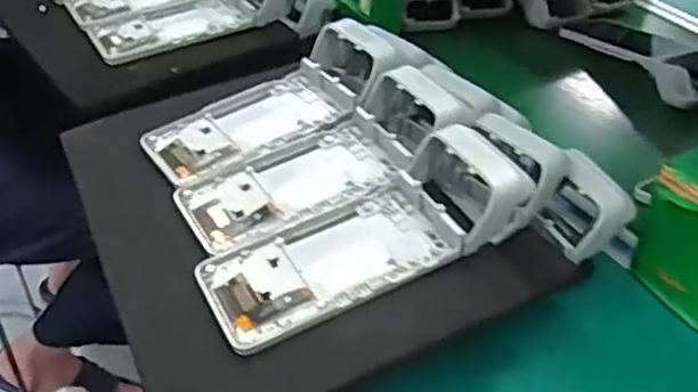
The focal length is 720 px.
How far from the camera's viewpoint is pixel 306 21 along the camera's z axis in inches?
32.13

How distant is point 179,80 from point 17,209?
0.393m

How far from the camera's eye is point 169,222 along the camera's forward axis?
20.28 inches

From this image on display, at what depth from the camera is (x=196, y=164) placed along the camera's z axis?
0.568 meters

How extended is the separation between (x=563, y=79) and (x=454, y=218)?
453 mm

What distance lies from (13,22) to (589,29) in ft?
2.392

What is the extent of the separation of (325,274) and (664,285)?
278mm

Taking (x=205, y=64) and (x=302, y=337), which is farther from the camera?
(x=205, y=64)

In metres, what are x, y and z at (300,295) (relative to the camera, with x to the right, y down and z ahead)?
(-0.031, 0.064, 0.465)

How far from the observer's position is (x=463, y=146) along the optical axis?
501 millimetres

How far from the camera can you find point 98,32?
0.767 meters

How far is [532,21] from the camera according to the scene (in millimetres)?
960

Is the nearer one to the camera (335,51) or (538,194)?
(538,194)

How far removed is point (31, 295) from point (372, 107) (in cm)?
109.1

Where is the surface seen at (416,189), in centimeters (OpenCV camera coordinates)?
(4.8, -0.4, 51.4)

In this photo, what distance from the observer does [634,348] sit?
1.769 feet

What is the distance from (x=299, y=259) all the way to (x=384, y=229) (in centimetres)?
6.4

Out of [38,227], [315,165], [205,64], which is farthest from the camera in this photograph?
[38,227]

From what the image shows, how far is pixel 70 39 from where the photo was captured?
2.499ft

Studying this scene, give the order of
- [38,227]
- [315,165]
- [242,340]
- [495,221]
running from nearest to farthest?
[242,340] < [495,221] < [315,165] < [38,227]

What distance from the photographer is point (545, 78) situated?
89.7 cm

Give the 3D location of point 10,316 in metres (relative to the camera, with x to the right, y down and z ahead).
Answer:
(-0.661, 0.235, 1.413)

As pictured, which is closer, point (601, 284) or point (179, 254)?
point (179, 254)
